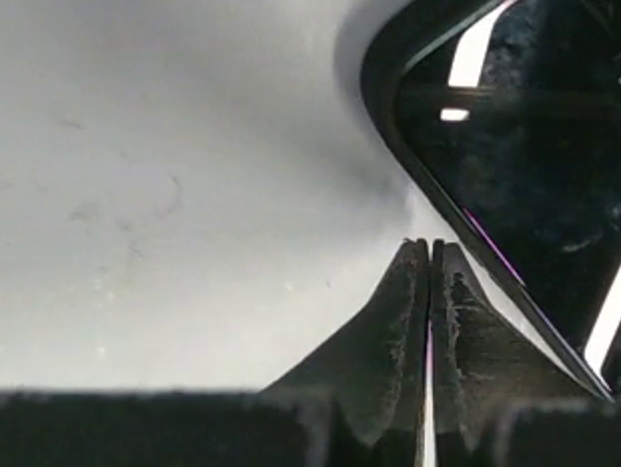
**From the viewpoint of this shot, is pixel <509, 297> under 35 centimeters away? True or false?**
true

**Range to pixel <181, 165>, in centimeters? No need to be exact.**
14

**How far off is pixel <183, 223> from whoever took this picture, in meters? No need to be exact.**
0.14

